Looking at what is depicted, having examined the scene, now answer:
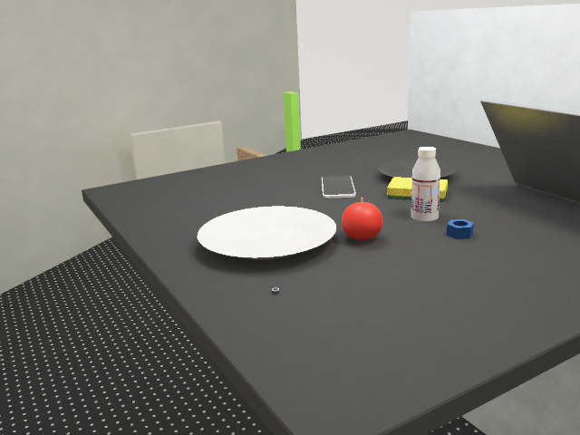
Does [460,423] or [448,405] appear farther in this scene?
[460,423]

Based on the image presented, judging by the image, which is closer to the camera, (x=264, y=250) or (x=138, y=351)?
(x=264, y=250)

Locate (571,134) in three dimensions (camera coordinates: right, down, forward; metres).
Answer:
(0.471, -0.139, 0.926)

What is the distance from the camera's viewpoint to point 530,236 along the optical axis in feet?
3.00

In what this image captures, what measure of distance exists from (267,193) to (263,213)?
17.9cm

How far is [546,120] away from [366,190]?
382 millimetres

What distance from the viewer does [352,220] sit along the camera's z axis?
2.960 ft

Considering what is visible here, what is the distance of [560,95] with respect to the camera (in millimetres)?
1303

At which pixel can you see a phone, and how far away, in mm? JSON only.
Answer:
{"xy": [338, 187], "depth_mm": 1197}

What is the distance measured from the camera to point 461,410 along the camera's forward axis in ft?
1.84

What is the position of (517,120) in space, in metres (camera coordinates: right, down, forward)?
(0.417, -0.178, 1.012)

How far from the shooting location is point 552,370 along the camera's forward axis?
1.49 meters

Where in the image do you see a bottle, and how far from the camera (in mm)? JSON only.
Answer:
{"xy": [425, 186], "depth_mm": 980}

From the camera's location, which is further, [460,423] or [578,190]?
[460,423]

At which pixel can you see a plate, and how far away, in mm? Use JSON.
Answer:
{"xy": [266, 232], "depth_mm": 978}

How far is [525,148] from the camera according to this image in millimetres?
1055

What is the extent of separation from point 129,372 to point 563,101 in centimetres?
178.4

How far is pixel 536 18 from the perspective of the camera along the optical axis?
131.5 cm

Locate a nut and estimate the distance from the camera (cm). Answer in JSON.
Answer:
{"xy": [459, 228], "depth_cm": 91.2}

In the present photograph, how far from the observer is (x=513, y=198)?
1.09 metres

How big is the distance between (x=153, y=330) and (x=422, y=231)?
1798 mm
